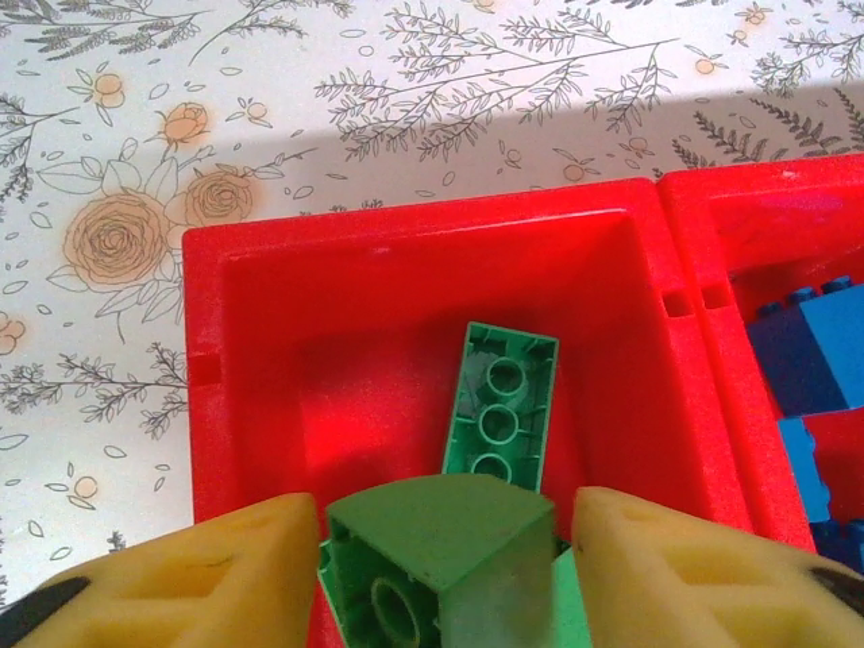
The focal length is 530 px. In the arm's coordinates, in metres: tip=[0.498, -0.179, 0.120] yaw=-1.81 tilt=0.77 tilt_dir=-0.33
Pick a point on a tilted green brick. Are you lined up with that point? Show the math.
Tilted green brick: at (446, 533)
Spot straight below the gripper: (446, 517)
Offset right in the image ≈ 0.000 m
Offset up in the image ≈ -0.002 m
Image right, in the arm's axes = (cos(yaw), sin(yaw)) = (cos(-1.81), sin(-1.81)) = (-0.237, -0.972)
Image up, in the arm's axes = (-sin(yaw), cos(yaw)) = (0.972, -0.237)
Move = offset right × image right + offset up × image up = 0.000 × (-0.237, -0.972) + (-0.002) × (0.972, -0.237) = (-0.002, 0.000) m
Goal = tip + move = (0.498, -0.179) + (-0.002, 0.000) = (0.496, -0.179) m
Distance to move = √((-0.002)² + 0.000²) = 0.002 m
Lined up (within 0.02 m)? 0.002 < 0.02, so yes
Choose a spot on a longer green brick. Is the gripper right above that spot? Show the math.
Longer green brick: at (502, 405)
Spot straight below the gripper: (446, 517)
Offset right in the image ≈ 0.025 m
Offset up in the image ≈ 0.032 m
Image right, in the arm's axes = (cos(yaw), sin(yaw)) = (cos(-1.81), sin(-1.81)) = (-0.237, -0.972)
Image up, in the arm's axes = (-sin(yaw), cos(yaw)) = (0.972, -0.237)
Move = offset right × image right + offset up × image up = 0.025 × (-0.237, -0.972) + 0.032 × (0.972, -0.237) = (0.025, -0.032) m
Goal = tip + move = (0.498, -0.179) + (0.025, -0.032) = (0.523, -0.211) m
Distance to move = √(0.025² + (-0.032)²) = 0.041 m
Lined up (within 0.02 m)? 0.041 ≥ 0.02, so no
